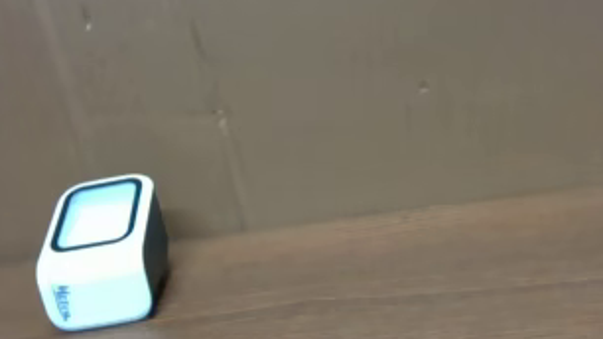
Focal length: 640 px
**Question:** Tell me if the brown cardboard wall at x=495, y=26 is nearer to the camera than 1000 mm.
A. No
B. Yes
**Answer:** B.

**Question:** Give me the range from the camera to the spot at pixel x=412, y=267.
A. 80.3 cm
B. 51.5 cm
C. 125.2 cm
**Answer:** B.

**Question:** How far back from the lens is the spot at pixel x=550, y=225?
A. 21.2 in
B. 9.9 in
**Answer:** A.

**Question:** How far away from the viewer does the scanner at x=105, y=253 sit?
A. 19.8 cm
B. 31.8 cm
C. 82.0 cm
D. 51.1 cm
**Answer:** D.

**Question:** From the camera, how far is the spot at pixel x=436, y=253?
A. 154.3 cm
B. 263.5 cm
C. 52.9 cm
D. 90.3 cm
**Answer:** C.

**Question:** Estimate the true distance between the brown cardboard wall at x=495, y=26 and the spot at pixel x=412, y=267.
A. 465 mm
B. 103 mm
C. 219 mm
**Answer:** C.

